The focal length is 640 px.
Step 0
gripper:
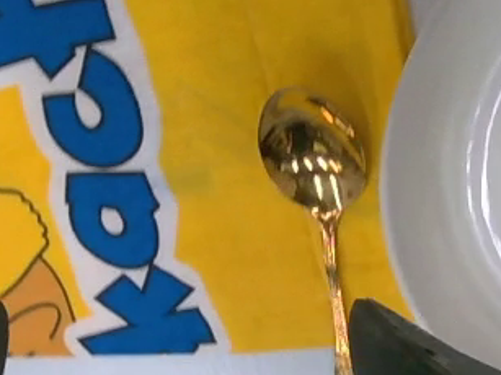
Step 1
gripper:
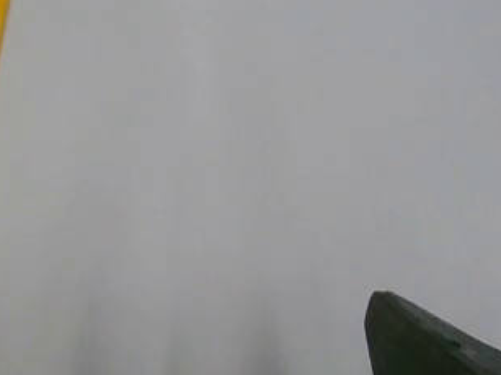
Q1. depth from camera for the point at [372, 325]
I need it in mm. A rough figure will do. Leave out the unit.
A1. 154

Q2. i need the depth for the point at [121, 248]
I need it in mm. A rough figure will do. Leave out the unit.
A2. 232

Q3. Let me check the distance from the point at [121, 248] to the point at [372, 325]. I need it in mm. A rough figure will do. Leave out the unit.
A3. 110

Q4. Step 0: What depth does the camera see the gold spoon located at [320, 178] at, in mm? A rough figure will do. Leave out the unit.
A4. 210

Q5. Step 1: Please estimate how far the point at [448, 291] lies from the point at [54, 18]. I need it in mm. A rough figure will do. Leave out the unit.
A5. 208

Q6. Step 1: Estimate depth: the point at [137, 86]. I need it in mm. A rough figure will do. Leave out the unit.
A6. 276

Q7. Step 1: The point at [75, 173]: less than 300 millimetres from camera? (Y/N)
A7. Y.

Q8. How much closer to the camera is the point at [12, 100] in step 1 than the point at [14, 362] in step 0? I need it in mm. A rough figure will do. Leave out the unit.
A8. 54

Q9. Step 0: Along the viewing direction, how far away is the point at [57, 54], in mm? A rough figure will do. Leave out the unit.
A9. 234

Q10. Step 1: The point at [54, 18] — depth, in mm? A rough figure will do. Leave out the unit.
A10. 295

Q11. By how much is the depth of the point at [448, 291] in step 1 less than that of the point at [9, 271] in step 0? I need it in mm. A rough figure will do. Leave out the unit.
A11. 52

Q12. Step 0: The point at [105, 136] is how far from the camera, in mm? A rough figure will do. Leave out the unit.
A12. 242

